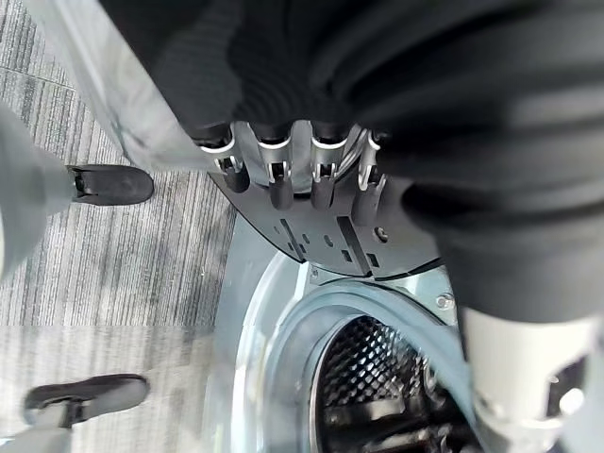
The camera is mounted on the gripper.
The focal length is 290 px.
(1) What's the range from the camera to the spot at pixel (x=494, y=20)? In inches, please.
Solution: roughly 1.6 inches
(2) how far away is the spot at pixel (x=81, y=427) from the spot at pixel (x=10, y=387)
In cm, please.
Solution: roughly 14.1 centimetres
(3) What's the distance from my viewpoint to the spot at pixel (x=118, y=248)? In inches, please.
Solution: roughly 21.1 inches
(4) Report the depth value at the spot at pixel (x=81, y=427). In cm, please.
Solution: roughly 55.2 centimetres
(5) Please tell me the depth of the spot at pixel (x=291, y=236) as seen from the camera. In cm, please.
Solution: roughly 25.5 centimetres
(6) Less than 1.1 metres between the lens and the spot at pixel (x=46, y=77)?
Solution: yes
